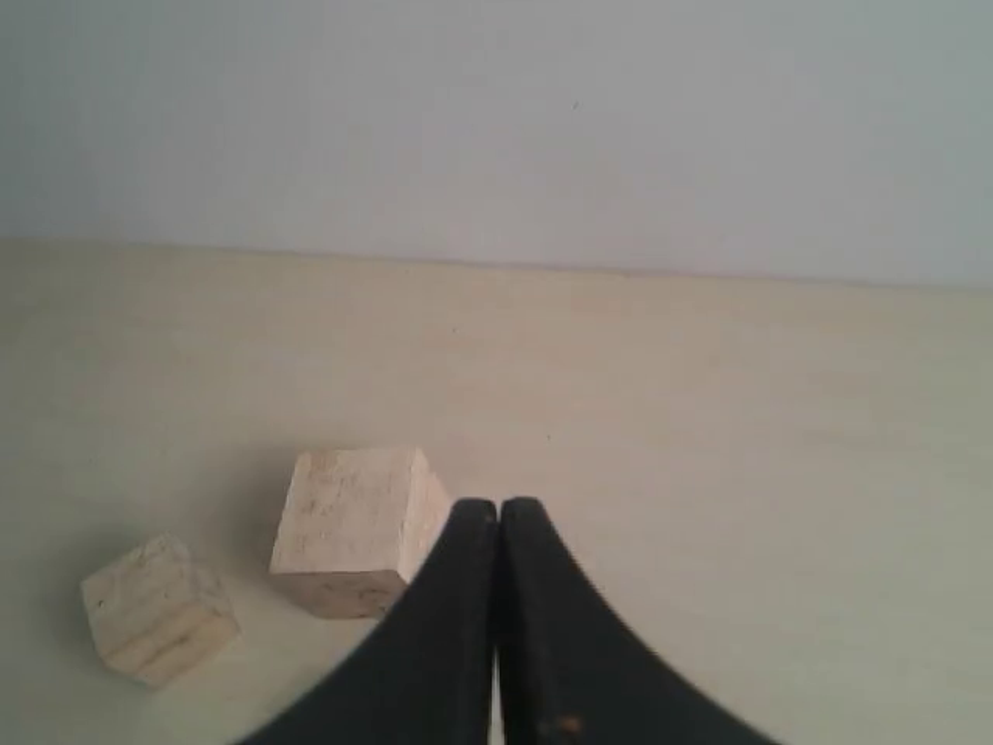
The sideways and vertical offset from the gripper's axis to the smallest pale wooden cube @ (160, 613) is 0.18 meters left and 0.22 meters down.
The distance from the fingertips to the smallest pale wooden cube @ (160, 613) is 0.39 meters.
